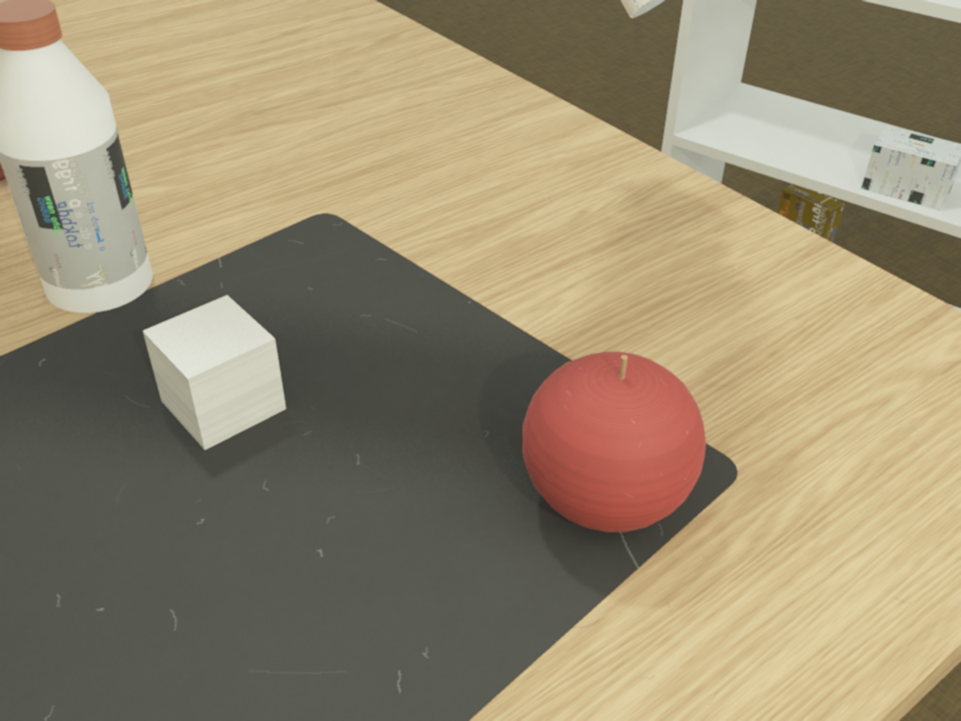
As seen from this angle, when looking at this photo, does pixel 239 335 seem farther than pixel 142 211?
No

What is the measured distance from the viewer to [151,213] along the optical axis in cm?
59.3

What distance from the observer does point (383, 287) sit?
0.536 metres

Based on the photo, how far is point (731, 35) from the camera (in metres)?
1.566

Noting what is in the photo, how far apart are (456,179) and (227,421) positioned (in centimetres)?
25.8

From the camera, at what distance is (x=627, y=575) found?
0.388 metres

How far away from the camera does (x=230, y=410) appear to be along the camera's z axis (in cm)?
43.7

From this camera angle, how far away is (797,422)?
1.503ft

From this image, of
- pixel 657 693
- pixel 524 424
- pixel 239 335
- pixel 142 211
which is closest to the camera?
pixel 657 693

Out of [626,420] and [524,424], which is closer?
[626,420]

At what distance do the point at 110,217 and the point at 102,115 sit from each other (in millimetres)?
51

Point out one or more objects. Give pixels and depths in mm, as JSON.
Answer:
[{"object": "cube", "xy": [216, 370], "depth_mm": 420}]

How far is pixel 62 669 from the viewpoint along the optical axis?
1.157 feet

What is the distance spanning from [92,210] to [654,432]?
0.301 metres

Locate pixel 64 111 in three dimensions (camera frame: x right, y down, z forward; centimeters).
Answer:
(-19.3, -11.6, 45.1)

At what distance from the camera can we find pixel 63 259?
0.494 m

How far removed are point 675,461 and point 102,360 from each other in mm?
290

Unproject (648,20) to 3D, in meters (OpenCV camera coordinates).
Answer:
(0.464, -0.943, 2.696)
